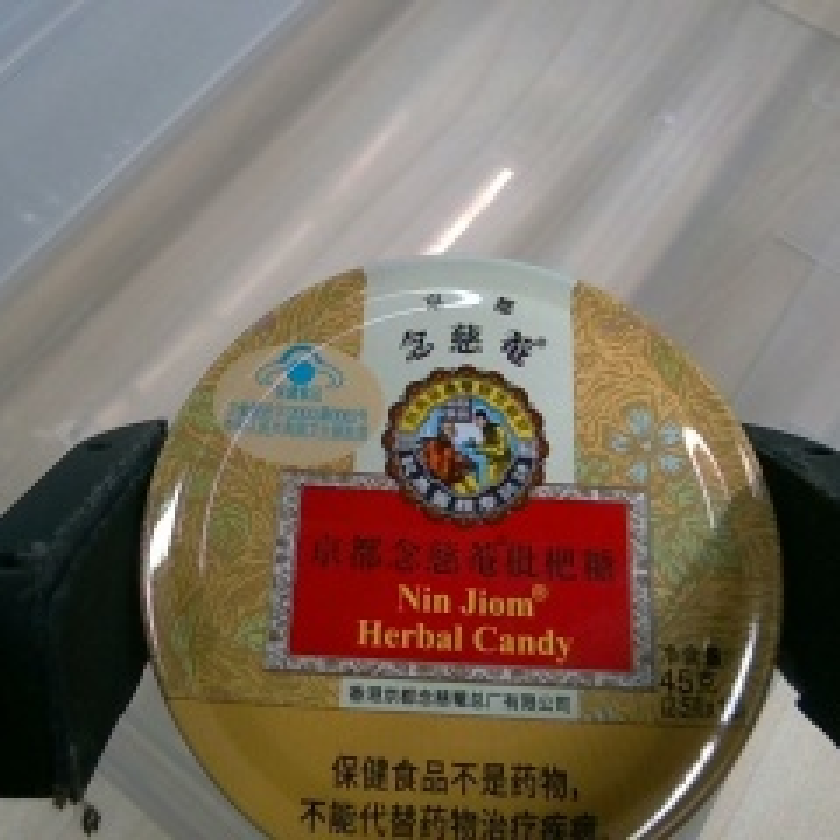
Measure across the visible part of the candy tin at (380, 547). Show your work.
Real size ≈ 6.5 cm
Edge pixels: (145, 547), (775, 547)
Size in the image = 775 − 145 = 630 px
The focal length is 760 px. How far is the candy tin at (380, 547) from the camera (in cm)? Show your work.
Depth = focal length × real size ÷ size in the image = 760 × 6.5 ÷ 630 = 7.8 cm
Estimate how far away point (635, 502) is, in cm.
7.8
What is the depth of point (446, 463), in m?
0.08
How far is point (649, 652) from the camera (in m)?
0.07
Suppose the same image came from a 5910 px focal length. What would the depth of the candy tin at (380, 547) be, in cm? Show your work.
Depth = focal length × real size ÷ size in the image = 5910 × 6.5 ÷ 630 = 61.0 cm
